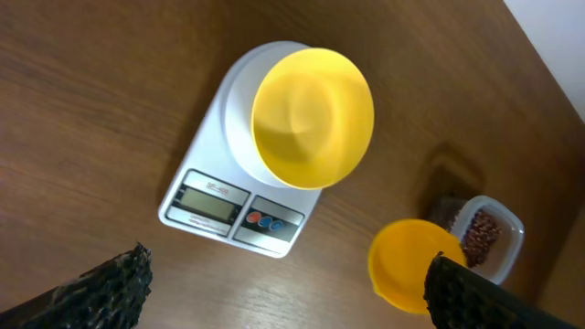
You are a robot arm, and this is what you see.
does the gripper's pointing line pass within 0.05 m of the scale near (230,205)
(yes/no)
No
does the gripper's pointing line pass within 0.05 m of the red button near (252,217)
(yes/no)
No
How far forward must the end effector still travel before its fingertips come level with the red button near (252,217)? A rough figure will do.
19 cm
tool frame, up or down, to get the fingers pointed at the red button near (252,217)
Down
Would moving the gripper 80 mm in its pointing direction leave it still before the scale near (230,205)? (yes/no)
Yes
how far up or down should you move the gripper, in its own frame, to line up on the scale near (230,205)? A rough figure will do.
Down 10 cm
